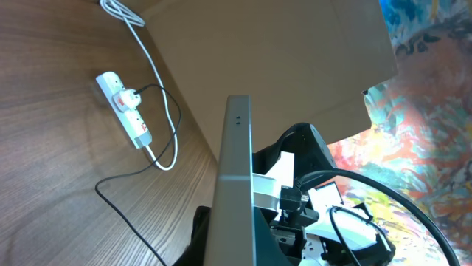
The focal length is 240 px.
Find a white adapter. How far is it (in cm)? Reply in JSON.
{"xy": [123, 100], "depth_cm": 56.2}
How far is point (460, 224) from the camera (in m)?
2.581
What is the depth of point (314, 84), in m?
0.916
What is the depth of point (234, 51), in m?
0.907
